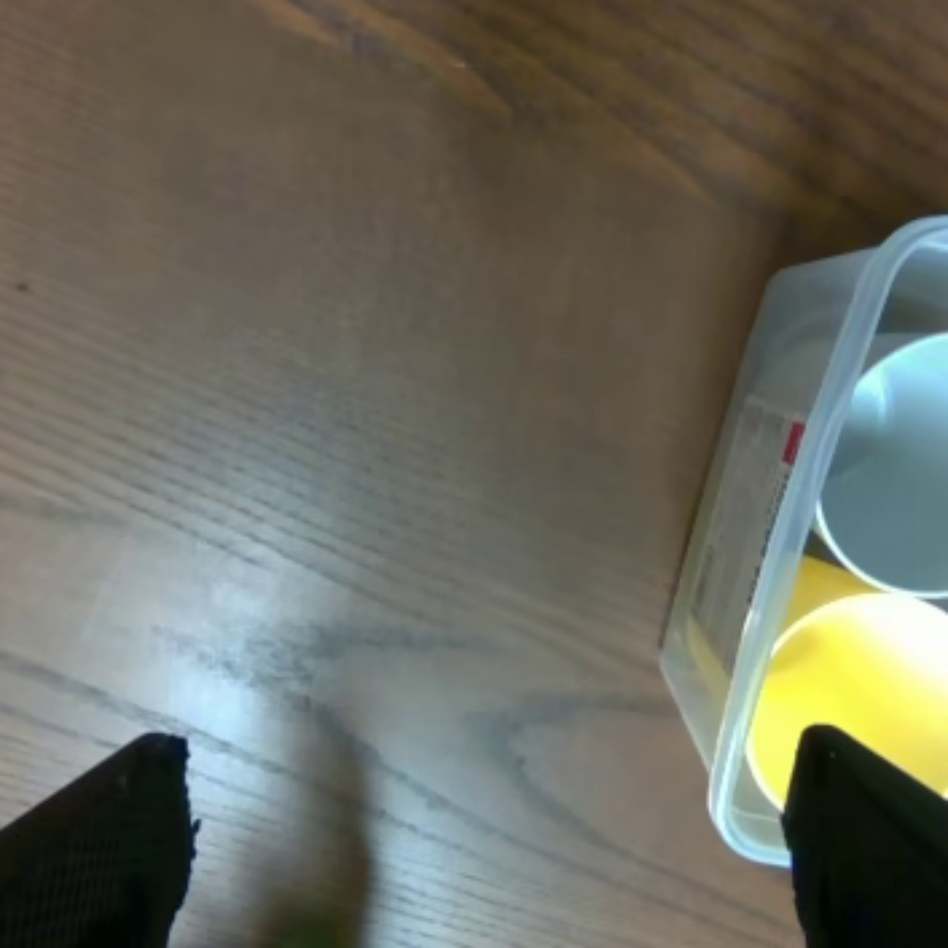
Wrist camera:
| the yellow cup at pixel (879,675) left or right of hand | Right |
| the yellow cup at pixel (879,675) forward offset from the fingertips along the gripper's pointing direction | 15.2 cm |
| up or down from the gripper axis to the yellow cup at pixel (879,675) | Down |
